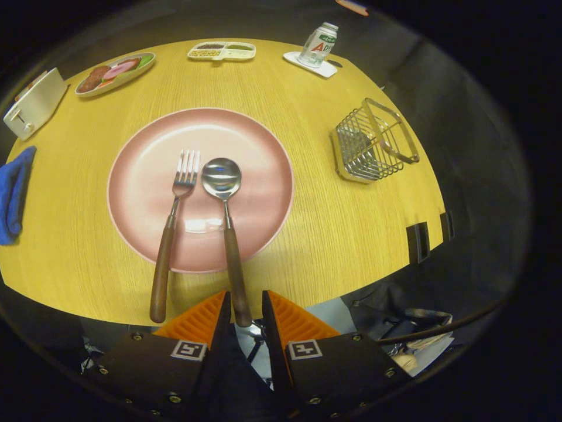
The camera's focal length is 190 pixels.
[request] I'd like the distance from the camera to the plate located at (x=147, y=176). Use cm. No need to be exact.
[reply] Approx. 17 cm
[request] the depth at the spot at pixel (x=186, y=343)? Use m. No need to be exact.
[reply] Approx. 0.06 m
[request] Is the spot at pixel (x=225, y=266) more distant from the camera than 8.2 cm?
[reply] Yep
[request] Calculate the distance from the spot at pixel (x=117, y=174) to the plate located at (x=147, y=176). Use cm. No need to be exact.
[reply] Approx. 4 cm
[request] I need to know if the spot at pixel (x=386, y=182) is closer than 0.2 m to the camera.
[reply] Nope
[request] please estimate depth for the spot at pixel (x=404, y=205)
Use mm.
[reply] Approx. 306 mm
